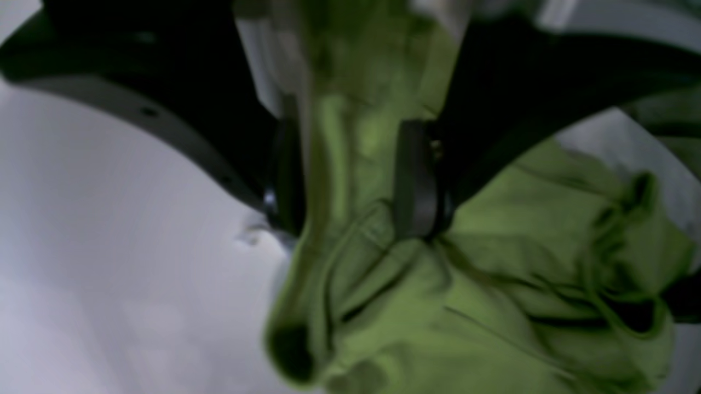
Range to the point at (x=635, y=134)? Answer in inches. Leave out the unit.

9.9

